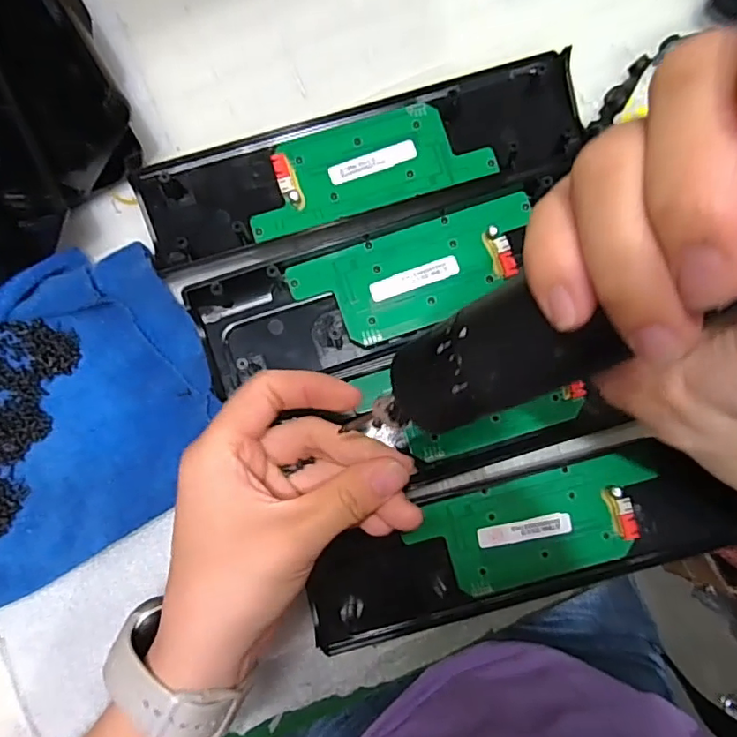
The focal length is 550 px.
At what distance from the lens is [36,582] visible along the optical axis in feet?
0.928

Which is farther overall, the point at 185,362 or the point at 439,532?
the point at 185,362

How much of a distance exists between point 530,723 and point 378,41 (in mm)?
443

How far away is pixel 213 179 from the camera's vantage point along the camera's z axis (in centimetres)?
32.9

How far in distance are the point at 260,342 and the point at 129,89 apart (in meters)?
0.169

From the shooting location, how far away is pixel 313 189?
0.320m

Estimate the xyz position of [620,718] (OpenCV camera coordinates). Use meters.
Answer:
(0.177, 0.245, 0.354)

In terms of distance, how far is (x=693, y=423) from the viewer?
158 millimetres

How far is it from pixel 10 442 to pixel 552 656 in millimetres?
391

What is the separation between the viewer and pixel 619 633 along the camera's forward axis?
1.468 feet

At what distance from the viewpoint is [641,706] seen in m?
0.367

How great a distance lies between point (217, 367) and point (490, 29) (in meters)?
0.246

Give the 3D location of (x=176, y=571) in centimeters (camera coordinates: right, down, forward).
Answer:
(-7.4, 8.0, 21.1)

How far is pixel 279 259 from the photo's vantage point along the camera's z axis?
1.025 ft

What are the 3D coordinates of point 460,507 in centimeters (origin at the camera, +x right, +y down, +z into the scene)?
(4.8, 7.3, 27.9)

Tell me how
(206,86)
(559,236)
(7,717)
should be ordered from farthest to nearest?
(206,86) → (7,717) → (559,236)

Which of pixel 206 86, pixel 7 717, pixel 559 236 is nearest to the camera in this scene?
pixel 559 236

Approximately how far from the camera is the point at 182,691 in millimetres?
196

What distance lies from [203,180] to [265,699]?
0.936ft

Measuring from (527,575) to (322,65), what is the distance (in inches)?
12.19

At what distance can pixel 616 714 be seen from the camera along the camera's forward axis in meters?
0.357

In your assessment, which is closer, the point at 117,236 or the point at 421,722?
the point at 117,236
